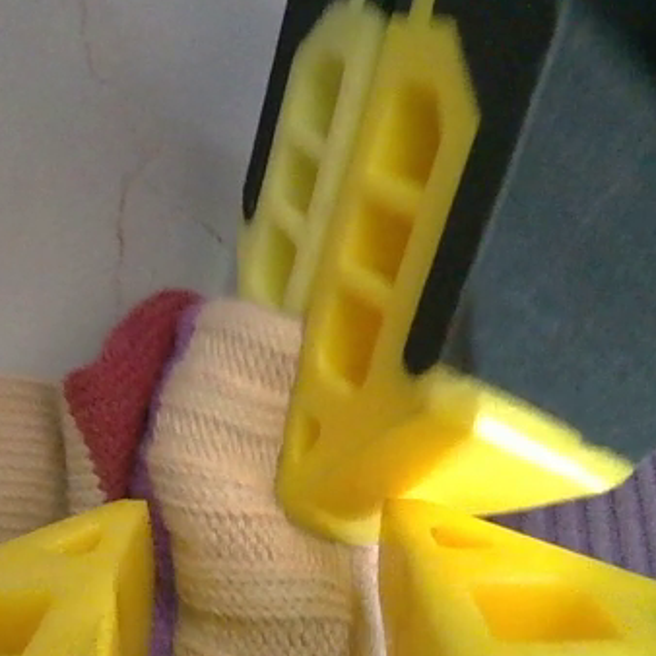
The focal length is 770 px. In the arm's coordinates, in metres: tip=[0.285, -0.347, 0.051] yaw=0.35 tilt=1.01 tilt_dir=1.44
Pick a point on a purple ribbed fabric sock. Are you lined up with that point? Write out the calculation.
Purple ribbed fabric sock: pixel (637, 528)
Going straight down, the gripper lands at: (266, 541)
Offset right in the image ≈ 0.124 m
Offset up in the image ≈ 0.005 m
Image right, in the arm's axes = (cos(yaw), sin(yaw)) = (cos(0.35), sin(0.35)) = (0.939, 0.343)
Image up, in the arm's axes = (-sin(yaw), cos(yaw)) = (-0.343, 0.939)
Move = offset right × image right + offset up × image up = 0.124 × (0.939, 0.343) + 0.005 × (-0.343, 0.939) = (0.115, 0.047) m
Target = tip + move = (0.285, -0.347) + (0.115, 0.047) = (0.400, -0.300) m
Length of the move = √(0.115² + 0.047²) = 0.124 m
Lined up (within 0.02 m)? 0.124 ≥ 0.02, so no
